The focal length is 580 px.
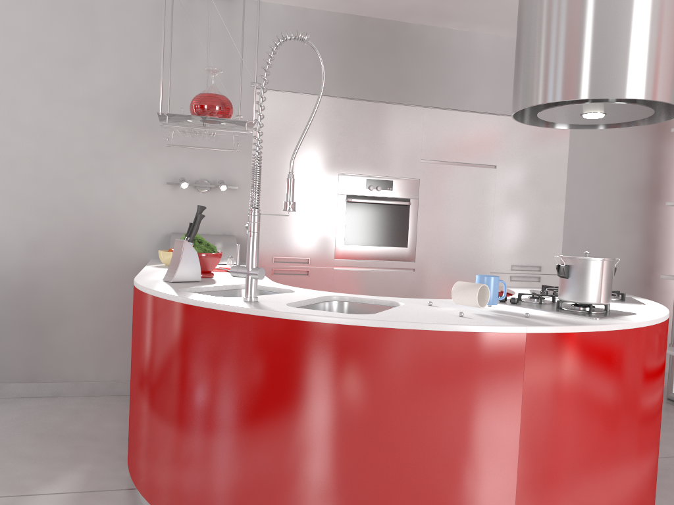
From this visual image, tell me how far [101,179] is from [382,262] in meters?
1.93

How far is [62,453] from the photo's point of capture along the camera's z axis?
279cm

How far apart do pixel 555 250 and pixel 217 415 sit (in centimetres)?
335

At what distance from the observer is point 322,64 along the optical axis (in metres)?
1.98

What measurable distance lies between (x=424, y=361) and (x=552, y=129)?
130 inches

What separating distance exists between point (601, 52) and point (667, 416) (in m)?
2.83

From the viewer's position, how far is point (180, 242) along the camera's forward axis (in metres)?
2.46

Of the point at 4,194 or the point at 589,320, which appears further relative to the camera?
the point at 4,194

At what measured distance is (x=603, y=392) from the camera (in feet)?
6.08

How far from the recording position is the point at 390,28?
160 inches

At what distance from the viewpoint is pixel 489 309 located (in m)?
2.07

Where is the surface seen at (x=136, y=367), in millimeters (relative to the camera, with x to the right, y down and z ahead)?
(-791, 453, 2303)

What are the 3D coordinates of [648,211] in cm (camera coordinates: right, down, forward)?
(249, -33, 466)

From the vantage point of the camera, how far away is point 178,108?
12.3 ft

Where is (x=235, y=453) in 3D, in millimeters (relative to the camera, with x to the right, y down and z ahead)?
(-322, 636, 1847)

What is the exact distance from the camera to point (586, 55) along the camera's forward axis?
210 centimetres

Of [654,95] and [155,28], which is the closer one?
[654,95]

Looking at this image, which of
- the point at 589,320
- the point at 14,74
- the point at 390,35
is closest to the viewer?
the point at 589,320

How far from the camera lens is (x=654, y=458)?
2.17 metres

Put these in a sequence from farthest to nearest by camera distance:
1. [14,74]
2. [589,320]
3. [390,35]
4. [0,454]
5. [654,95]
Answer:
[390,35] > [14,74] > [0,454] > [654,95] > [589,320]

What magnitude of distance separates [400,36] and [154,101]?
1.74 meters

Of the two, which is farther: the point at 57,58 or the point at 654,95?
the point at 57,58

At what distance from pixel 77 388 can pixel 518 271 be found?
317 cm
